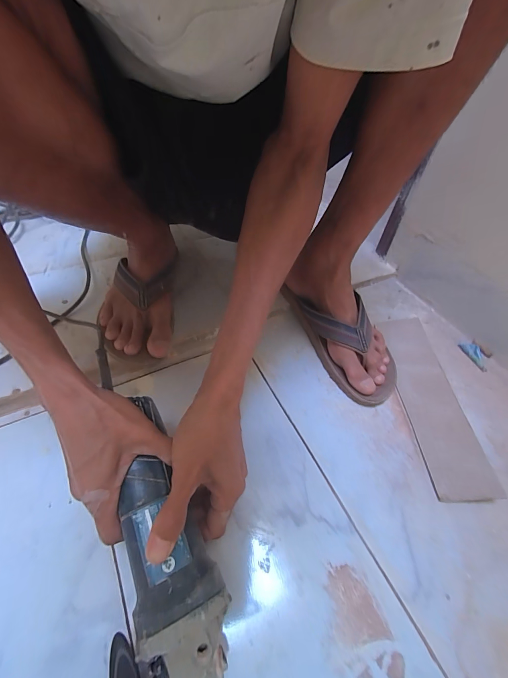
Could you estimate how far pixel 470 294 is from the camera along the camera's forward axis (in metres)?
0.505

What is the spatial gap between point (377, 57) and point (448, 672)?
50.8 cm

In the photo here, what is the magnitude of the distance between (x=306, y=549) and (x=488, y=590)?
0.185m

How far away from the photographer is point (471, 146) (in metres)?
0.443

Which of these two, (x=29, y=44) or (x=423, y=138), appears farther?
(x=423, y=138)

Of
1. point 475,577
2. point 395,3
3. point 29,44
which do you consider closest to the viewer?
point 29,44

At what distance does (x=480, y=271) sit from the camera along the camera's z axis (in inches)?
18.69

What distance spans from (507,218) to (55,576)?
2.200ft

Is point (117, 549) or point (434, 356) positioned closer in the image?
point (117, 549)

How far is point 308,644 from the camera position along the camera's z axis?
0.912 ft

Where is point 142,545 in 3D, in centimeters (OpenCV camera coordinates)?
(-9.3, 17.3, 25.6)

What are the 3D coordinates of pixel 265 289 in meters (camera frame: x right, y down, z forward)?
(0.011, -0.050, 0.304)

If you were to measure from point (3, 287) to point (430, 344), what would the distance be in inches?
22.41

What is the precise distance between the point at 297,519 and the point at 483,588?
19.5 centimetres

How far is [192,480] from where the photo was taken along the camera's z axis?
0.872ft

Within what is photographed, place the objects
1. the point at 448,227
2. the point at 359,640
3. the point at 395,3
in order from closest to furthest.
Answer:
the point at 395,3 → the point at 359,640 → the point at 448,227

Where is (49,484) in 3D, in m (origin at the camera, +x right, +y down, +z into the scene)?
(-0.235, 0.168, 0.352)

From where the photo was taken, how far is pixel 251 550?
32.5 centimetres

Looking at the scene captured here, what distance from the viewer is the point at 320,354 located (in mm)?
487

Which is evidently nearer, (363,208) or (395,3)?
(395,3)

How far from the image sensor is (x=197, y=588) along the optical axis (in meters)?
0.238

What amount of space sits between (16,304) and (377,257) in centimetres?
62.8

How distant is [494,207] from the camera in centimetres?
42.1
